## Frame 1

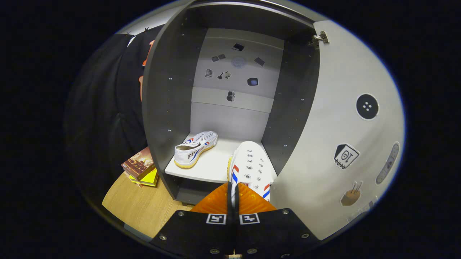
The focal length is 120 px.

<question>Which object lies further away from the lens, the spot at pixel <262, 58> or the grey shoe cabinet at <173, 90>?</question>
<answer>The spot at pixel <262, 58>.</answer>
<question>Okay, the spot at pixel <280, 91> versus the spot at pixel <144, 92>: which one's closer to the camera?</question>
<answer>The spot at pixel <144, 92>.</answer>
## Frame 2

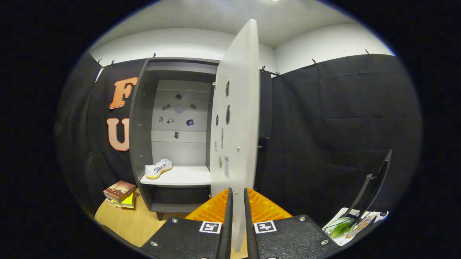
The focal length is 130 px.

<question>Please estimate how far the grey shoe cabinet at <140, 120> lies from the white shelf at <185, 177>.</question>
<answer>Approx. 37.1cm.</answer>
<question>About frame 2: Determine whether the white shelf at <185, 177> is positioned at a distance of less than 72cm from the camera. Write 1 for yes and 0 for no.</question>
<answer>1</answer>
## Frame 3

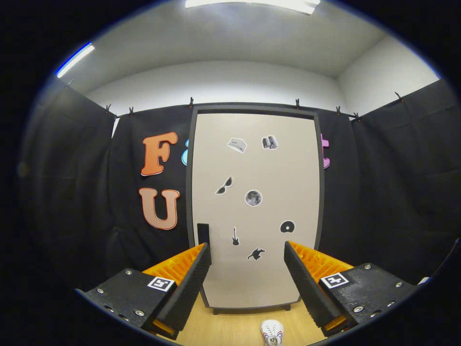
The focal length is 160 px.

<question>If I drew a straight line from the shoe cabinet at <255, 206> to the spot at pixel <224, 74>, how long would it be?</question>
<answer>Approx. 165.2cm.</answer>
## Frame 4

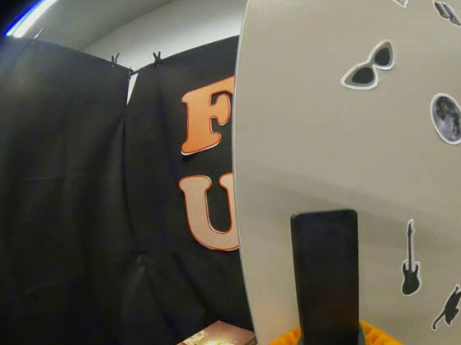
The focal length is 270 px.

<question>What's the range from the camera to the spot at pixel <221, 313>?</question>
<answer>Approx. 90.4cm.</answer>
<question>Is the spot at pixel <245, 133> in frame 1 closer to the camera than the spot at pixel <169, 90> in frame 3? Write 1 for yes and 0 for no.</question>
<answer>1</answer>
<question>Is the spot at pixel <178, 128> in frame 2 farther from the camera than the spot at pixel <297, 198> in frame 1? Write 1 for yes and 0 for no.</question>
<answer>1</answer>
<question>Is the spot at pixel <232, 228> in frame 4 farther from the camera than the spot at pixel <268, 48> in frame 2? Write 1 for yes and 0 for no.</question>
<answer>0</answer>
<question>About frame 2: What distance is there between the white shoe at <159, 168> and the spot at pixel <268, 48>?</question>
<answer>Approx. 202.2cm.</answer>
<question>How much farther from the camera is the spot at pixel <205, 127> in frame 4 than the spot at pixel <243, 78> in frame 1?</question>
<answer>57.3cm.</answer>
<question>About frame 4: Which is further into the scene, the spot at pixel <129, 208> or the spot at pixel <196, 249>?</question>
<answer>The spot at pixel <129, 208>.</answer>
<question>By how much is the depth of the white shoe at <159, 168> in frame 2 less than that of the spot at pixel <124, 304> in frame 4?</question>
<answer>50.8cm.</answer>
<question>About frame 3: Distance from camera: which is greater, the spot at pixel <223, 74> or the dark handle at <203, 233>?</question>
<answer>The spot at pixel <223, 74>.</answer>
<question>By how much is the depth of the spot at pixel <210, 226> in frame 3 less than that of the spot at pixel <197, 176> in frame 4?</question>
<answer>61.2cm.</answer>
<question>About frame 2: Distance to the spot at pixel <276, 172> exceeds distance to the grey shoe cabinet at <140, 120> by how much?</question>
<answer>Approx. 57.3cm.</answer>
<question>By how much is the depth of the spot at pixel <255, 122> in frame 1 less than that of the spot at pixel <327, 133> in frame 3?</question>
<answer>51.3cm.</answer>
